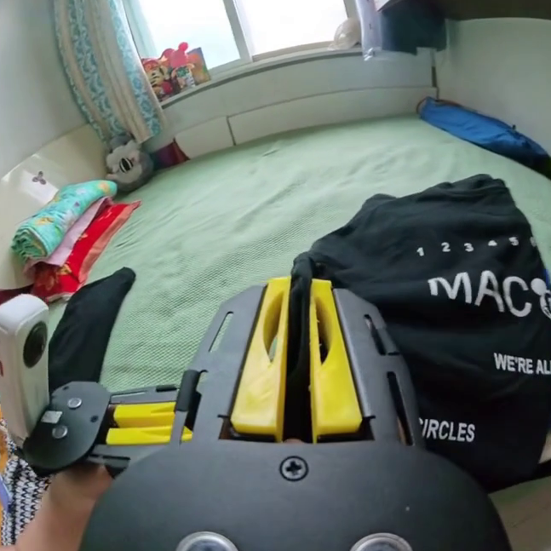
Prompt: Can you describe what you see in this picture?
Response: A gripper with yellow fingers is handling a black garment with white lettering on a bed with a pale green cover, with folded colourful fabrics to the left and a curtained window behind.

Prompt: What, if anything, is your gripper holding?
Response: It is holding part of a black garment between its yellow jaws.

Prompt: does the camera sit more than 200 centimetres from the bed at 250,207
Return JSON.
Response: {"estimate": false}

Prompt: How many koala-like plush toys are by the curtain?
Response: Just one.

